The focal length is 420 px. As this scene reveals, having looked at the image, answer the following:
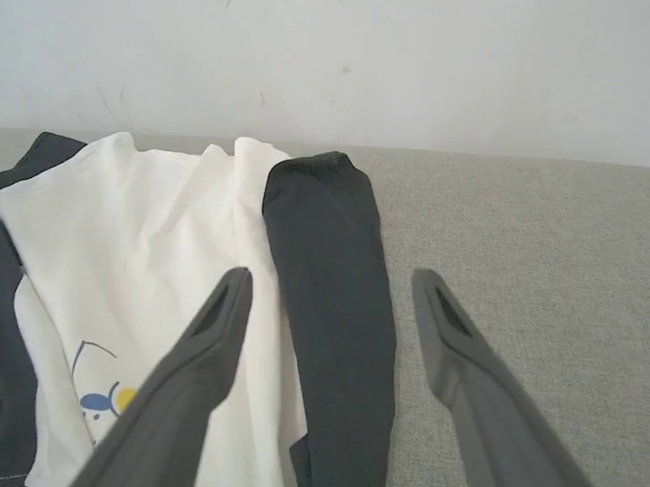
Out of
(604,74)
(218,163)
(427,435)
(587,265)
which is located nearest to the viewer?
(427,435)

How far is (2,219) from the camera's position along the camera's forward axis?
30.4 centimetres

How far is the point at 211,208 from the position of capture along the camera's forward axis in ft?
1.204

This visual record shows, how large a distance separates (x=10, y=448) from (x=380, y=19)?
1.768 ft

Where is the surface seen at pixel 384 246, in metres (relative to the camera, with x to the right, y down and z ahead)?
(0.047, 0.003, 0.331)

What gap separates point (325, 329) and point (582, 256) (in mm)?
222

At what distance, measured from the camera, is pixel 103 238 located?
13.38 inches

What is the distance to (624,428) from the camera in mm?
228

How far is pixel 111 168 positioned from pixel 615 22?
0.586 m

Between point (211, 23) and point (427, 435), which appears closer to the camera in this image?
point (427, 435)

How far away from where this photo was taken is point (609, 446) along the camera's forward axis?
0.725ft

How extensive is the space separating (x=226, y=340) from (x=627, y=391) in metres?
0.261

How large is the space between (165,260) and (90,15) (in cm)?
47.4

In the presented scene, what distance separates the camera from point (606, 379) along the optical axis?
248 mm

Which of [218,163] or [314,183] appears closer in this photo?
[314,183]

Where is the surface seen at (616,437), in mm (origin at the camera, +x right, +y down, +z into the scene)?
(160, 107, 225)

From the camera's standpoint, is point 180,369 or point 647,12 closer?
point 180,369

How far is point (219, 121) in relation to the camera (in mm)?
657

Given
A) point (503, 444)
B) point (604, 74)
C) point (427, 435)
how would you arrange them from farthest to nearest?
1. point (604, 74)
2. point (427, 435)
3. point (503, 444)

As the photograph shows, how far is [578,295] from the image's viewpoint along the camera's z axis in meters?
0.296

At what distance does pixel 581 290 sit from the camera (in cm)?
29.9

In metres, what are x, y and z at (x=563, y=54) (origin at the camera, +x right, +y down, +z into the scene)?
(0.298, -0.237, 0.500)

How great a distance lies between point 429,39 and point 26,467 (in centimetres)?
55.8
